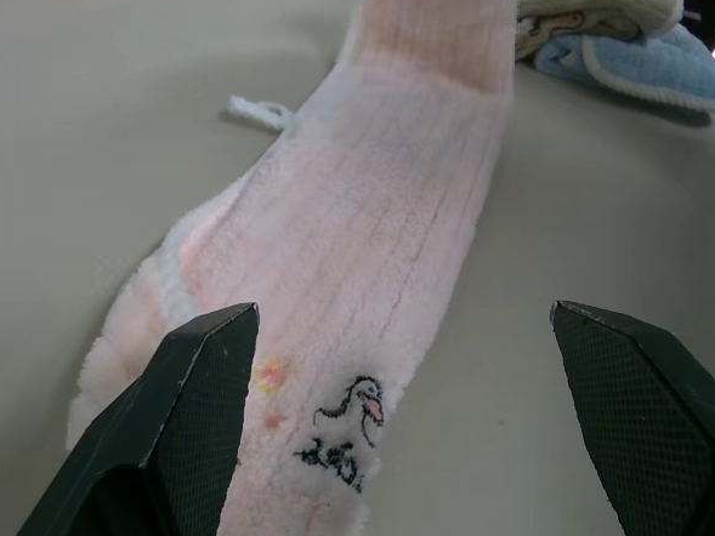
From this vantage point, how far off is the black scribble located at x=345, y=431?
15.1 centimeters.
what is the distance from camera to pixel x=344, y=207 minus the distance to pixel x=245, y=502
8.7 centimeters.
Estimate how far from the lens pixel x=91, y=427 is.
6.2 centimeters.
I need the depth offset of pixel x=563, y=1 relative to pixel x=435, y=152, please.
14.7 centimeters.
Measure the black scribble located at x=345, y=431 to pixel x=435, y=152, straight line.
16.9 centimeters.
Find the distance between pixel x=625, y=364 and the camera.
7.5 centimeters.
